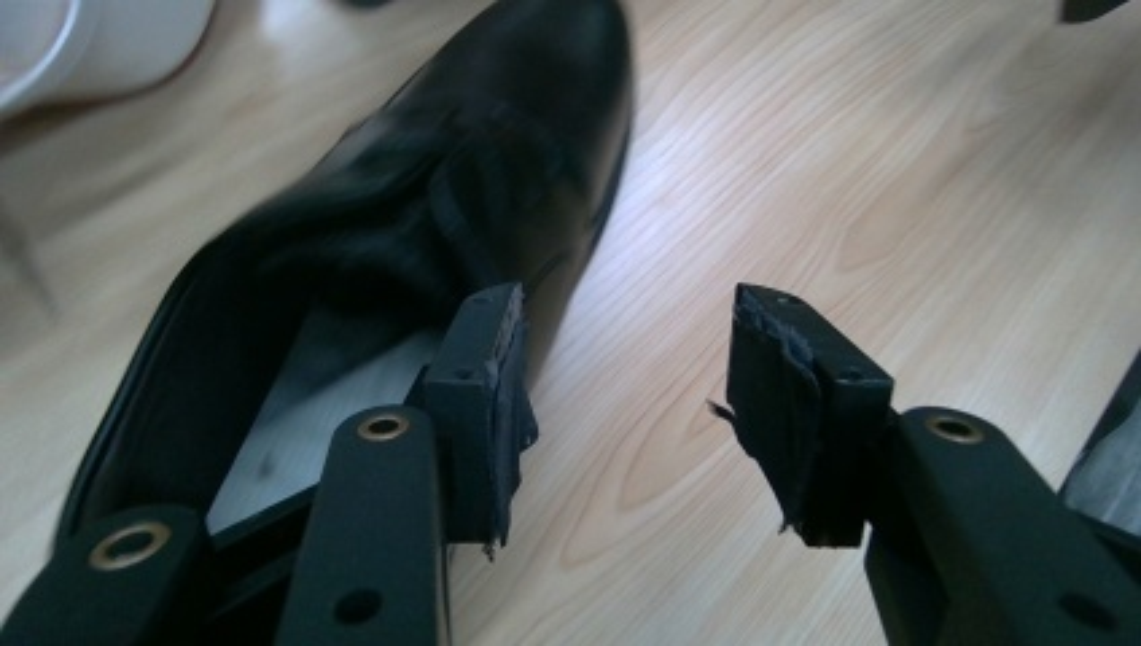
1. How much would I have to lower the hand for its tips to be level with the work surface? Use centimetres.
11.4
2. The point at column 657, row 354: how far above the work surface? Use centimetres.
0.0
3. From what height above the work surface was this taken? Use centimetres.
21.6
